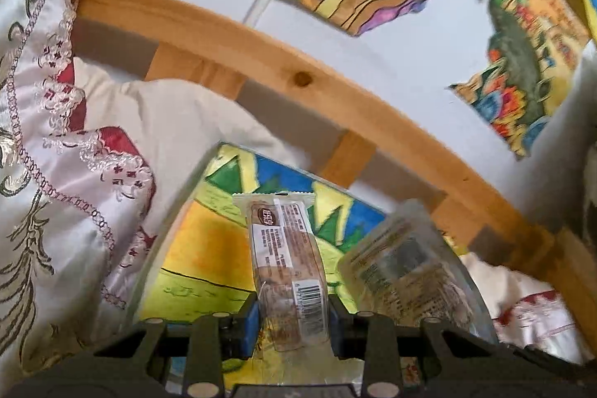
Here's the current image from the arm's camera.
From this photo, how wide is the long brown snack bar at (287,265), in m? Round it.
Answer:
About 0.04 meters across.
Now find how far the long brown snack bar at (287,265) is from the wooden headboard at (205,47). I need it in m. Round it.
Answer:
About 0.29 meters apart.
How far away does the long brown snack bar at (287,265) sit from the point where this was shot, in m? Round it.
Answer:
Looks like 0.16 meters.
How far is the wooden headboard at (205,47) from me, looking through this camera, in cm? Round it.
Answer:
I'd estimate 30 centimeters.
